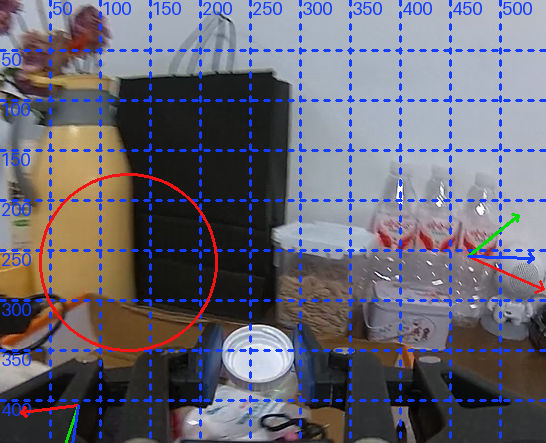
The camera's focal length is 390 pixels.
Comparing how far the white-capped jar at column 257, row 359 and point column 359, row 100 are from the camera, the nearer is the white-capped jar at column 257, row 359.
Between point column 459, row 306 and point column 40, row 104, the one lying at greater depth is point column 459, row 306.
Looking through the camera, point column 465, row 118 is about 52.6 centimeters away.
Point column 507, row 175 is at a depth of 52.5 centimeters.
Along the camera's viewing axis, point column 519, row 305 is 50.2 centimeters out.
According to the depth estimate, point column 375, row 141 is 56.6 centimeters from the camera.
